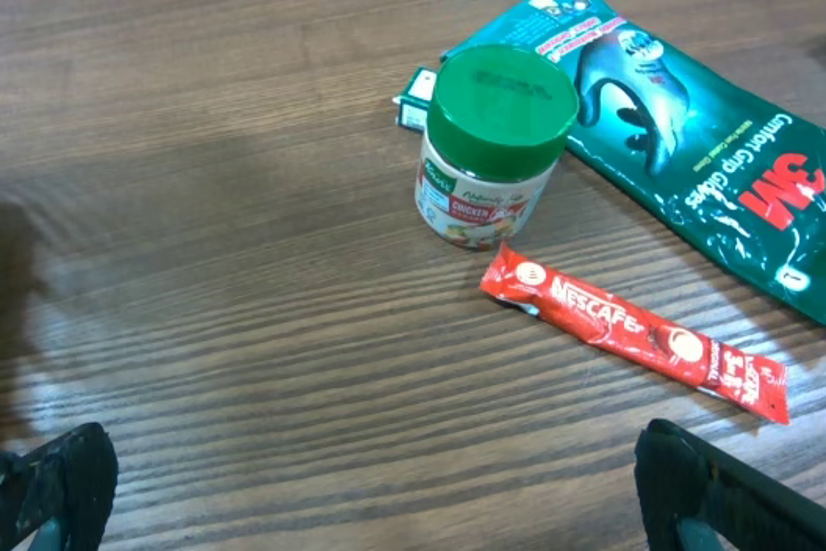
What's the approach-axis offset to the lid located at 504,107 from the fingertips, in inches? 6 inches.
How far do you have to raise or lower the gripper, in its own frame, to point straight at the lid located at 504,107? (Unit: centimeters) It's 4 centimeters up in the gripper's frame.
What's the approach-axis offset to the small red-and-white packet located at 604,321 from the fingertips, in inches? 6 inches.
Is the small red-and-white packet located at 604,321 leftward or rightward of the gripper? Going by the photo, right.
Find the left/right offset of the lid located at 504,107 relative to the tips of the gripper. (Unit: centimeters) About 6 centimeters to the right.
